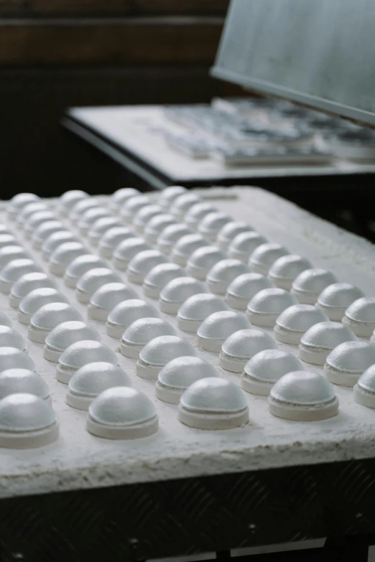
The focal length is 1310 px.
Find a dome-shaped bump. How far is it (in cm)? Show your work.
Position in the image: (213, 405)
Endpoints: (179, 404), (247, 406)
Apparent span = √((247 - 179)² + (406 - 404)²) = 68 px
Real span ≈ 4.0 cm
Depth = focal length · real span / apparent span = 1310 · 4.0 / 68 = 77.1 cm
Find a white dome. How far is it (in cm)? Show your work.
Position in the image: (122, 414)
Endpoints: (88, 413), (156, 415)
Apparent span = √((156 - 88)² + (415 - 413)²) = 68 px
Real span ≈ 4.0 cm
Depth = focal length · real span / apparent span = 1310 · 4.0 / 68 = 77.1 cm
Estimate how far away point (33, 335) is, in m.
0.922
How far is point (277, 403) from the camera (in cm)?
79.3
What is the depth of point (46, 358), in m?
0.886
